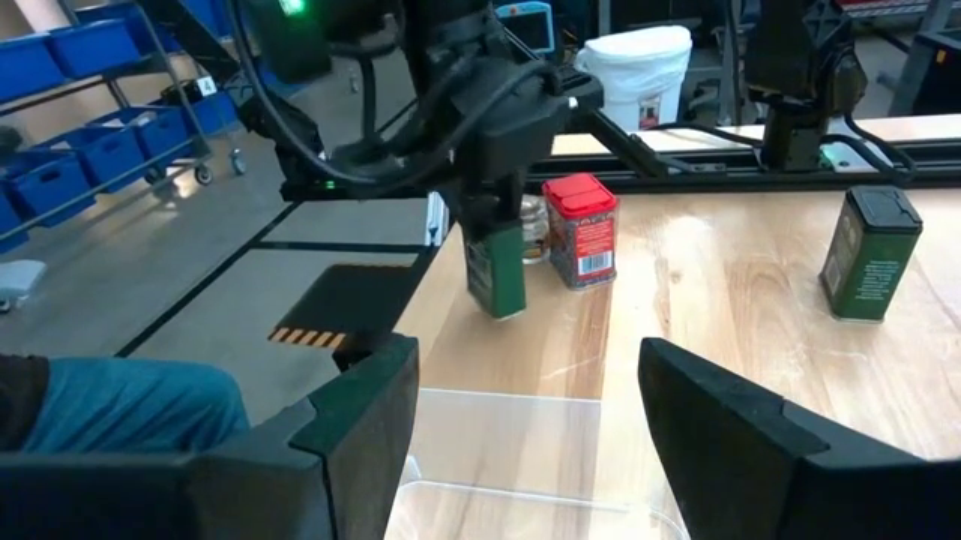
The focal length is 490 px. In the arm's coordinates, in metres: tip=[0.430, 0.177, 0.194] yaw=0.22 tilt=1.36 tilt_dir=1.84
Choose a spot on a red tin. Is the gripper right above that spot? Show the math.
Red tin: pixel (583, 228)
Going straight down, the gripper lands: below the picture
Offset right in the picture ≈ 0.044 m
Offset up in the picture ≈ 0.270 m
Picture right, in the arm's axes = (cos(yaw), sin(yaw)) = (cos(0.22), sin(0.22)) = (0.976, 0.218)
Picture up, in the arm's axes = (-sin(yaw), cos(yaw)) = (-0.218, 0.976)
Move = offset right · picture right + offset up · picture up = 0.044 · (0.976, 0.218) + 0.270 · (-0.218, 0.976) = (-0.016, 0.273) m
Goal = tip + move = (0.430, 0.177) + (-0.016, 0.273) = (0.414, 0.450) m
Distance to move = √((-0.016)² + 0.273²) = 0.273 m
Lined up (within 0.02 m)? 0.273 ≥ 0.02, so no
